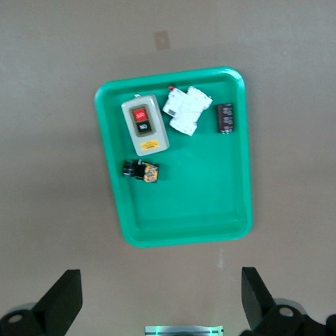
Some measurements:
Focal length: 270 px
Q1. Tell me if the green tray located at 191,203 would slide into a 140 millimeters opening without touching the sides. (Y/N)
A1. N

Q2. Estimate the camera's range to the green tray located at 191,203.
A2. around 559 millimeters

